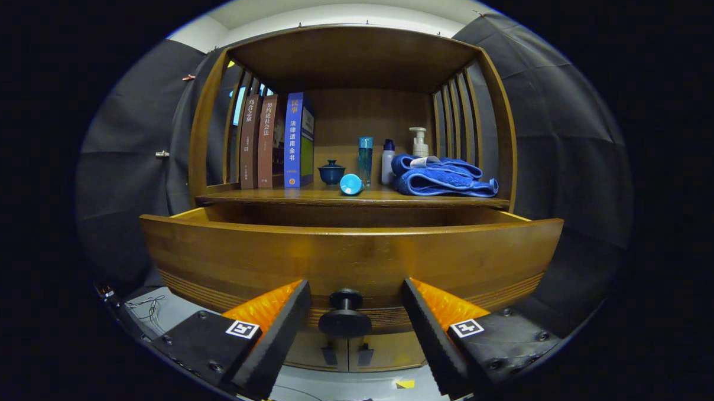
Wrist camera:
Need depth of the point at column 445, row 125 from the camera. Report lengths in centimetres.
around 47.9 centimetres

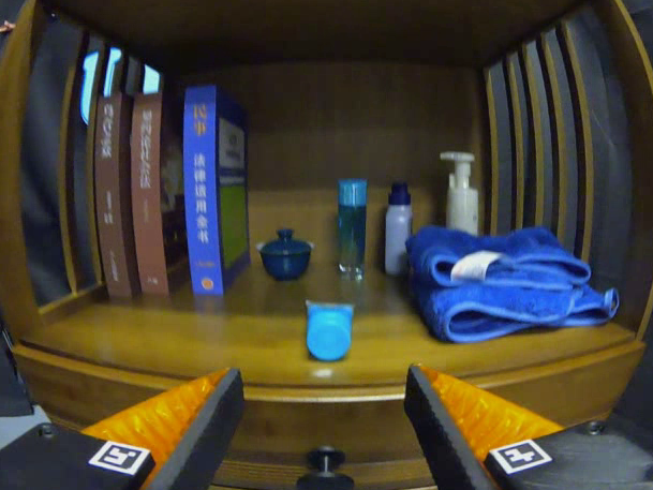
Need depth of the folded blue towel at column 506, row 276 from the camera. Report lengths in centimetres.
around 25.8 centimetres

